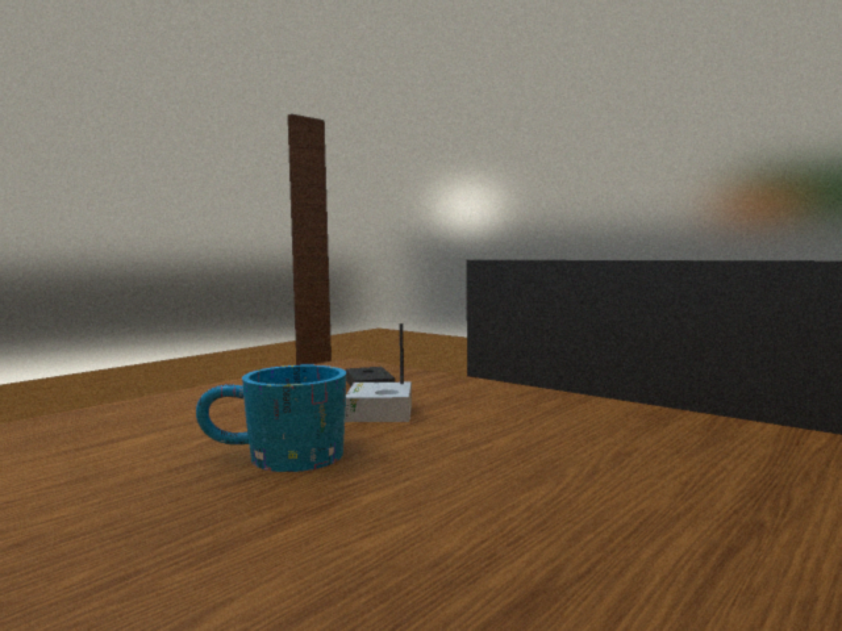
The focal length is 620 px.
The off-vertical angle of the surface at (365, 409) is 0°.
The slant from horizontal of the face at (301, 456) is 85°.
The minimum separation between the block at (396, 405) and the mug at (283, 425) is 6.0 centimetres.
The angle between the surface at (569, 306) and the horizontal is 90°.
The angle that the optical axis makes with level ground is 6°.
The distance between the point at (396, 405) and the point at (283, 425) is 15.4 centimetres.
